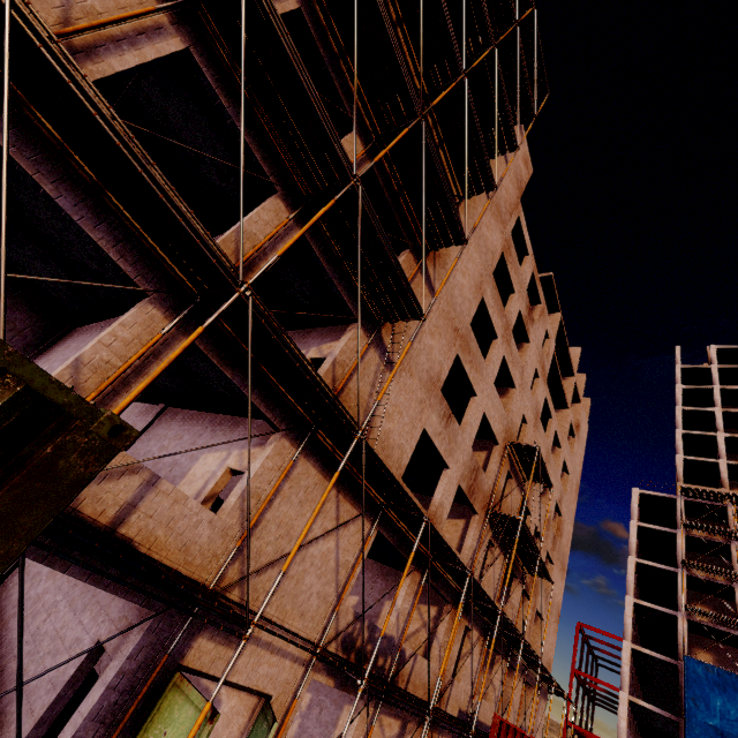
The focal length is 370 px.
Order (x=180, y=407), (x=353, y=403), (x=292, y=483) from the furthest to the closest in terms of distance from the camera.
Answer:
1. (x=180, y=407)
2. (x=353, y=403)
3. (x=292, y=483)

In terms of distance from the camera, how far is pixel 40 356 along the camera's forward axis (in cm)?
1100

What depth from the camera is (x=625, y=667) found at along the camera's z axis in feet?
109

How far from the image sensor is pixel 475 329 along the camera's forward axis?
807 inches

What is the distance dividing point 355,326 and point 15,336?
10.2m

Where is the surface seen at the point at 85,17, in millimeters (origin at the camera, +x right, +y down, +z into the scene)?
(-4492, -5572, 5855)

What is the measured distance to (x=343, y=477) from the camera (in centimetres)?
1036

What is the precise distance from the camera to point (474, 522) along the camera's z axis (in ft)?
57.1

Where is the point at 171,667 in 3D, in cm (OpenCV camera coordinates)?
(-365, 550, 680)

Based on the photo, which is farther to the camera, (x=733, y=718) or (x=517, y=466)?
(x=733, y=718)

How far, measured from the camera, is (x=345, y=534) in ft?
34.2

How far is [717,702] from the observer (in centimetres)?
2845

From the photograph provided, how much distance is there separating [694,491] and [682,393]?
67.5 feet

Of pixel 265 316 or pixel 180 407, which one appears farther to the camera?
pixel 180 407

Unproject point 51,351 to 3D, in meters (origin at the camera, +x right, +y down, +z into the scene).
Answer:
(-9.32, -0.52, 10.82)

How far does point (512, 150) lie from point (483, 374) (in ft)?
34.3

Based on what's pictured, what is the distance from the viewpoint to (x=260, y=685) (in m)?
8.26

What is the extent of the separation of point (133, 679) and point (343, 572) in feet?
17.1

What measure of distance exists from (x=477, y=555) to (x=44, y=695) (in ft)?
49.2

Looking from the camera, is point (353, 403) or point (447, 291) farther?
point (447, 291)

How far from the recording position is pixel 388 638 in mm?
11953

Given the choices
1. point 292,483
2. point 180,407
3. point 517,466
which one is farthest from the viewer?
point 517,466

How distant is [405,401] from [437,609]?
989 centimetres
